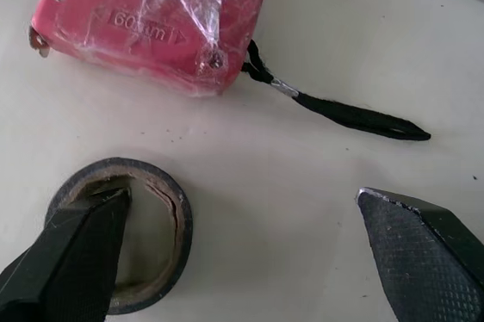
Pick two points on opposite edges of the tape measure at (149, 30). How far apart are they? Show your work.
Real span: about 6.3 cm
Edge pixels: (34, 30), (253, 30)
Apparent span = 253 - 34 = 219 px
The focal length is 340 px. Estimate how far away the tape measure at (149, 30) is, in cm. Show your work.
Distance = focal length * real span / apparent span = 340 * 6.3 / 219 = 9.8 cm
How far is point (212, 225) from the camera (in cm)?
10.3
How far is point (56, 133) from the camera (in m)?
0.107
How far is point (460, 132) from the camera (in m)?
0.115
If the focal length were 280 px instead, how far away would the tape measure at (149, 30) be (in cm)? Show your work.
Distance = focal length * real span / apparent span = 280 * 6.3 / 219 = 8.1 cm
